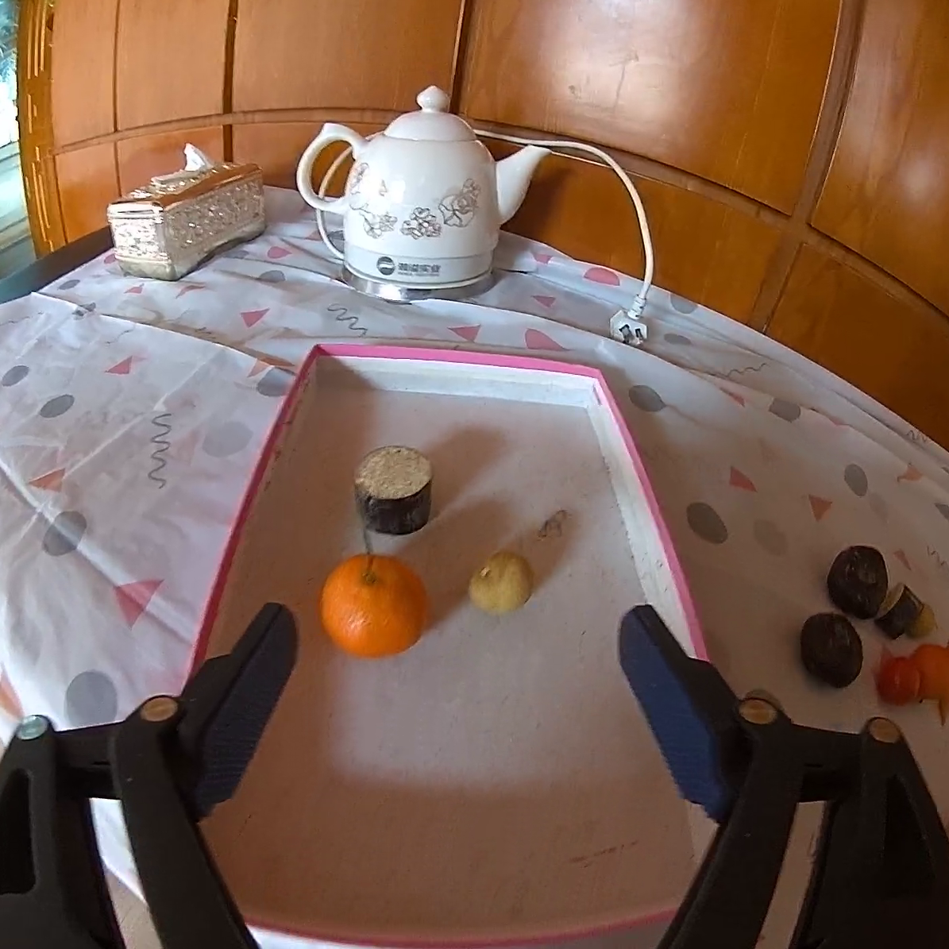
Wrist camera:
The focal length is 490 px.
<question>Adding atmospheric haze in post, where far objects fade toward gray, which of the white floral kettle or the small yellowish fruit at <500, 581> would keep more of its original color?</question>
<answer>the small yellowish fruit</answer>
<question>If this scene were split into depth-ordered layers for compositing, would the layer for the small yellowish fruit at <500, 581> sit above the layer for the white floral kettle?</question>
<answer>yes</answer>
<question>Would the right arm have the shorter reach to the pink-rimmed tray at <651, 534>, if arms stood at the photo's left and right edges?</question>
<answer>yes</answer>
